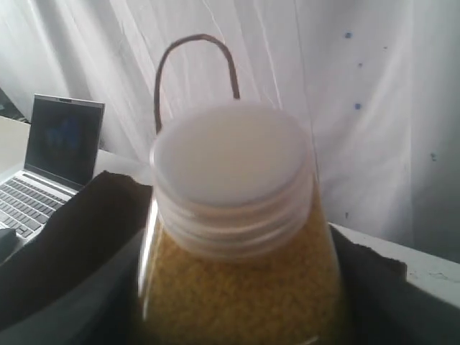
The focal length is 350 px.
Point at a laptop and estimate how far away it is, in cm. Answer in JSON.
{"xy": [62, 144], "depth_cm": 80.4}
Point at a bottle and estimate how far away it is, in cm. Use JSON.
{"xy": [238, 266], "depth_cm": 7.6}
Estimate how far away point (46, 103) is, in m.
0.84
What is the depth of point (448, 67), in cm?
39.4
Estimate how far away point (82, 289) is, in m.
0.08
